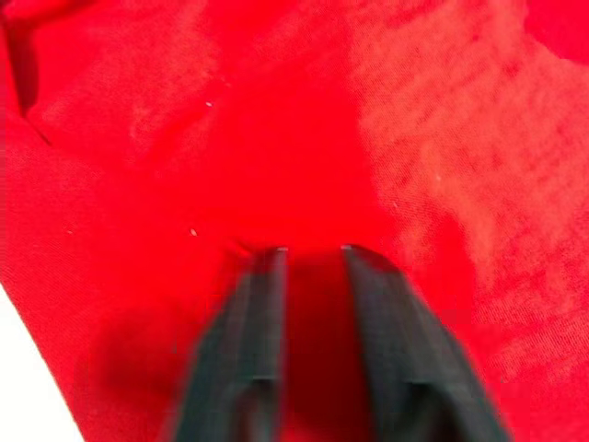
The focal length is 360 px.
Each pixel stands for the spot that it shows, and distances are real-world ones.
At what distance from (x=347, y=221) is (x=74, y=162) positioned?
0.316ft

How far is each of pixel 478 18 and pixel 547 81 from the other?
0.030 meters

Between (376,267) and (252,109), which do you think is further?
(252,109)

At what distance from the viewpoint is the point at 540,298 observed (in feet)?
0.312

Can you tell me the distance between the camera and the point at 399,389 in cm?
6.1

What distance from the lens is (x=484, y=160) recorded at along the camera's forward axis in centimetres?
10.8

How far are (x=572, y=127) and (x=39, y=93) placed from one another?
180 millimetres

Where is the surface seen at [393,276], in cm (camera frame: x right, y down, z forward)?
(2.1, 1.3, 7.8)

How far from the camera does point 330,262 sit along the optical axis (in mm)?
96

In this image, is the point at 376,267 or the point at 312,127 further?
the point at 312,127

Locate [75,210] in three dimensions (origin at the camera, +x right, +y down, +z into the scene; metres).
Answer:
(-0.073, -0.003, 0.119)

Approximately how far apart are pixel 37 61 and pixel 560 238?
18.7 centimetres

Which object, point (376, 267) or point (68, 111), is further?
point (68, 111)

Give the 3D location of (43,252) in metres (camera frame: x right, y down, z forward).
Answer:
(-0.079, 0.011, 0.112)

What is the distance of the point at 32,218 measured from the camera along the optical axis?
118 millimetres

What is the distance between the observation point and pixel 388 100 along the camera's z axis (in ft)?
0.376

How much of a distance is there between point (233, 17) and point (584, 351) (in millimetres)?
145

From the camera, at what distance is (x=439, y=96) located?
0.113 meters

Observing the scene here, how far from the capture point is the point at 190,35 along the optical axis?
5.08 inches

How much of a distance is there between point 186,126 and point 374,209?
6.4cm

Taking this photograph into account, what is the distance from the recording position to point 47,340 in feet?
0.329
